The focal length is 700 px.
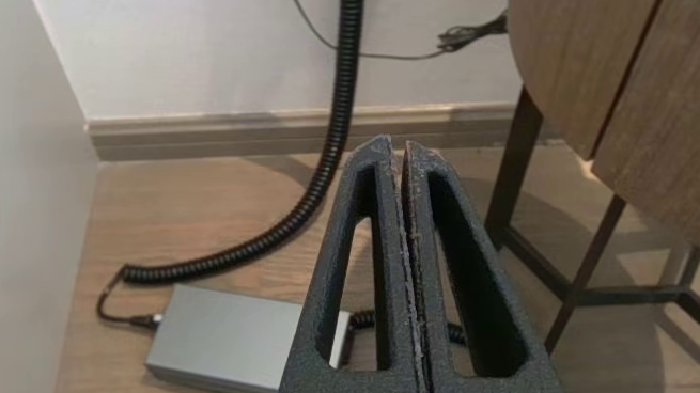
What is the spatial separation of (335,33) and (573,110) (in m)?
0.420

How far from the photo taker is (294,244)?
2.709 feet

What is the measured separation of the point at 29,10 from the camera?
2.240 ft

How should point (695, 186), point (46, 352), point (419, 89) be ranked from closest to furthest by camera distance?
point (695, 186)
point (46, 352)
point (419, 89)

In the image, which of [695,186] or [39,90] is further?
[39,90]

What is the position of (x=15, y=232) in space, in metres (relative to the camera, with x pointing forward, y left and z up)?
(0.642, 0.311, -0.033)

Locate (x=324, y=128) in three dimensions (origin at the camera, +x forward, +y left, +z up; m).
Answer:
(0.874, 0.033, 0.085)

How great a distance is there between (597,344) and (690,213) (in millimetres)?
456

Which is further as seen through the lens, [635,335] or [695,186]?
[635,335]

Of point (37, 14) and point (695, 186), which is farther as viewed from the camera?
point (37, 14)

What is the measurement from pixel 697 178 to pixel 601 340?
48.2 cm

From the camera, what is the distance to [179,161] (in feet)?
2.947

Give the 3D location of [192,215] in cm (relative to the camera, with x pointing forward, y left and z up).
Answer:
(84.8, 19.2, -2.2)

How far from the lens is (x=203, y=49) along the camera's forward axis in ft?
2.542

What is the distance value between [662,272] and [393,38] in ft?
1.370

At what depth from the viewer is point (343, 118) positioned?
0.757 meters

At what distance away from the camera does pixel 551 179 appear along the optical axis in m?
0.912

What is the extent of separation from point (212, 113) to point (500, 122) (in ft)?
1.200

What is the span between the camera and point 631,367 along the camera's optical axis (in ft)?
2.494

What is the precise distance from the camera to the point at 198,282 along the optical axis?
2.586ft

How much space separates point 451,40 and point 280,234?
295 millimetres

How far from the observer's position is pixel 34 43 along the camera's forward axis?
0.698 metres

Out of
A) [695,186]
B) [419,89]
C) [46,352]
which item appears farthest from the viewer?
[419,89]
